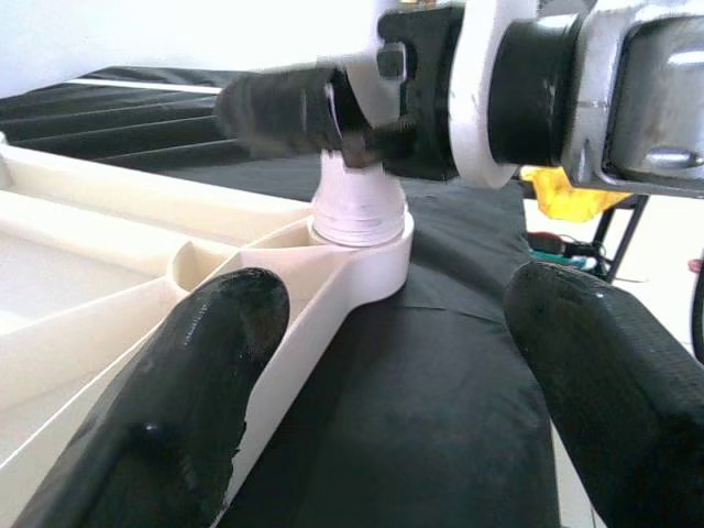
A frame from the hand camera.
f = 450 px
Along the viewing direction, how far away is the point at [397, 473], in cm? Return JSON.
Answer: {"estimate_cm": 18.2}
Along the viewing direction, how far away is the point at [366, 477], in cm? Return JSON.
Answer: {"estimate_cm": 18.1}
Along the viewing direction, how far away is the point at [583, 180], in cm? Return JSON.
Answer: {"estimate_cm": 12.1}
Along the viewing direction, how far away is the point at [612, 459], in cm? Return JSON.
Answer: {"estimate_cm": 6.4}
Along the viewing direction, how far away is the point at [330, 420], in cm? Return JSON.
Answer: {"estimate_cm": 20.5}
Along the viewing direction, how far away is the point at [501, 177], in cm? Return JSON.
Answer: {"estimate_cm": 14.4}
